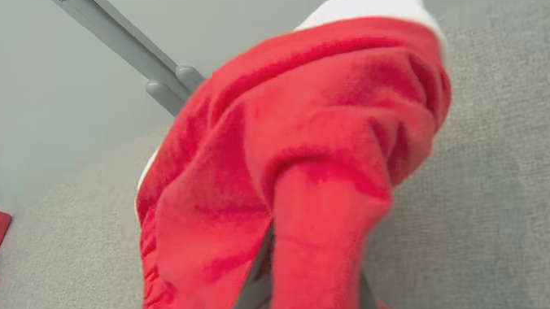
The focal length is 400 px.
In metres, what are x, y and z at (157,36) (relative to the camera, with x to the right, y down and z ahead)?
(-0.177, -0.179, 0.633)

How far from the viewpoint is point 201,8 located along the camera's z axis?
583 mm

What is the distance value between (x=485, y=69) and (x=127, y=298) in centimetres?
22.8

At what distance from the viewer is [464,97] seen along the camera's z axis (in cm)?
17.7

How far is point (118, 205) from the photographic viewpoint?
11.62 inches

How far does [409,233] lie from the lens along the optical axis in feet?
0.517

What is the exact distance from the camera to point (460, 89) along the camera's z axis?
0.181 m

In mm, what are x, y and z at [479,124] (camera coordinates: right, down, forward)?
(86, -13, 167)

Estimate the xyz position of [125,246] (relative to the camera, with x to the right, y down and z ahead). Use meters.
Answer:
(-0.097, 0.060, 0.262)

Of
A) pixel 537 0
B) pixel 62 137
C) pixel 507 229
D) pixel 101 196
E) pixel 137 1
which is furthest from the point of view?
pixel 62 137

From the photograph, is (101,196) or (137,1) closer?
(101,196)

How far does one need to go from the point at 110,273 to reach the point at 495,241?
0.740ft

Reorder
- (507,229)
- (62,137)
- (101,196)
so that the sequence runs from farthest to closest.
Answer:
(62,137) → (101,196) → (507,229)

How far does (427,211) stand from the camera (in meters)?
0.159

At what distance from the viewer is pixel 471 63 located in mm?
185

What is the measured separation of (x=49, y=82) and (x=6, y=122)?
207 millimetres

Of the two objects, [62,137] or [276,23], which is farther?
[62,137]

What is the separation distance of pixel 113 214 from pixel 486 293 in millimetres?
247

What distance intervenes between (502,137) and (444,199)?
0.034 m

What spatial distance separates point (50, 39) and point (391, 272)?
26.80 inches

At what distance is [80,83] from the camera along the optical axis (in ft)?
2.425

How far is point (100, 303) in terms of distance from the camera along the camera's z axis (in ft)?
0.820

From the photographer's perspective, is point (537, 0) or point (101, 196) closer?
point (537, 0)
